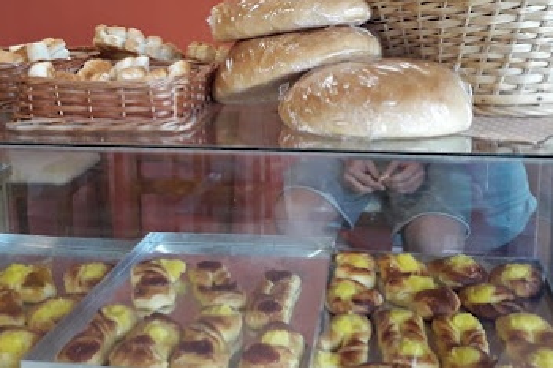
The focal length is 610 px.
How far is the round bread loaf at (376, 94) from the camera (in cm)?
82.0
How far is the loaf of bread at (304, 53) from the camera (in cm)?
96.2
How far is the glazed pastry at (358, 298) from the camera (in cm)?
107.4
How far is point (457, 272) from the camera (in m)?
1.137
